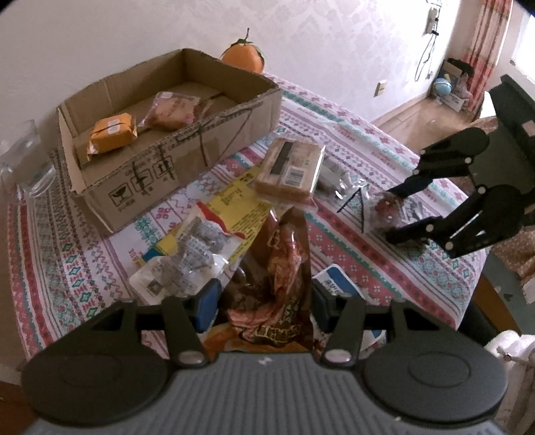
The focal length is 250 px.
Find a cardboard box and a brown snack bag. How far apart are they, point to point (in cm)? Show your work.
Cardboard box: pixel (127, 180), depth ≈ 19.8 cm
Brown snack bag: pixel (266, 298), depth ≈ 14.3 cm
Difference across the image ≈ 15.0 cm
Depth difference = 19.8 - 14.3 = 5.5 cm
Total distance = sqrt(difference across the image^2 + depth difference^2) = sqrt(15.0^2 + 5.5^2) = 16.0 cm
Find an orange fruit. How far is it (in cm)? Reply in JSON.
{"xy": [244, 55], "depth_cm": 37.6}
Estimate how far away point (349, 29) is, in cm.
60.5
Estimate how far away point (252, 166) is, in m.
0.289
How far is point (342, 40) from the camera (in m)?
0.626
